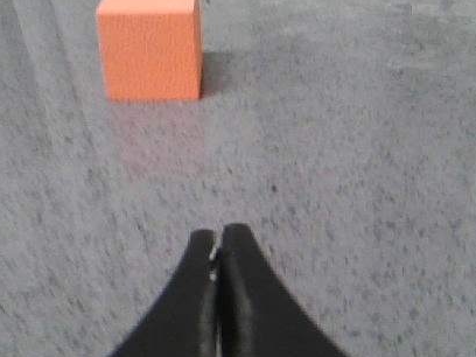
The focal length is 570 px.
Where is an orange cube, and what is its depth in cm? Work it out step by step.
Pixel: (148, 21)
Opposite edges: (99, 43), (200, 39)
Size in the image = √((200 - 99)² + (43 - 39)²) = 101 px
Physical size ≈ 6.3 cm
Distance = focal length × physical size / size in the image = 570 × 6.3 / 101 = 35.6 cm
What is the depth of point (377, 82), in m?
0.386
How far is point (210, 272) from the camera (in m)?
0.094
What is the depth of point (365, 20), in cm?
49.1
